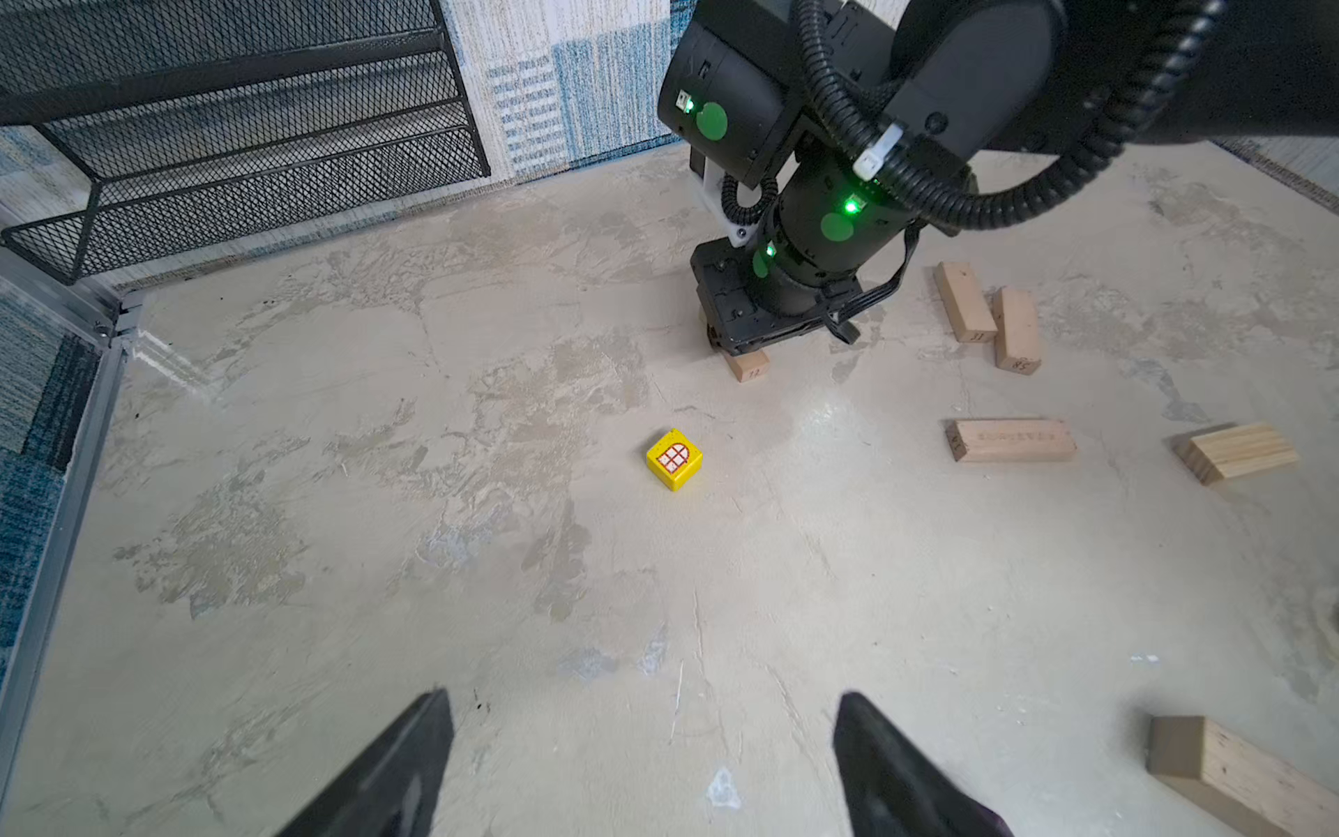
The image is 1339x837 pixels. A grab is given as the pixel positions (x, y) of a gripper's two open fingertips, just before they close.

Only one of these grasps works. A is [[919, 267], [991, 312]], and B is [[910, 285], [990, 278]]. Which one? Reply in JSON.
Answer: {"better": "B", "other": "slips"}

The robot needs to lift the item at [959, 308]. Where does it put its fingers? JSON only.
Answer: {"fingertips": [[922, 312], [991, 284]]}

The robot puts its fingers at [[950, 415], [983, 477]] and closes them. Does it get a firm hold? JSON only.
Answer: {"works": true}

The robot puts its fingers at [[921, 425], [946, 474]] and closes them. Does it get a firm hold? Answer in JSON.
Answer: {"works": false, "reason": "misses"}

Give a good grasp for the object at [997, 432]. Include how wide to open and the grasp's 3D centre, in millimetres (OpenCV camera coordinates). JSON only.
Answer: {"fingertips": [[995, 415], [1020, 475]], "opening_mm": 45, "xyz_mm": [263, 28, 338]}

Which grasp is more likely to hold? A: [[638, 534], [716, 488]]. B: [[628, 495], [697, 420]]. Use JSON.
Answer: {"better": "B", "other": "misses"}

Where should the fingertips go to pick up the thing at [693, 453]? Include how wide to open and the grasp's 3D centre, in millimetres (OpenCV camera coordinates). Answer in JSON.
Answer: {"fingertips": [[649, 490], [700, 442]], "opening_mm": 52, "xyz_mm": [23, 42, 339]}

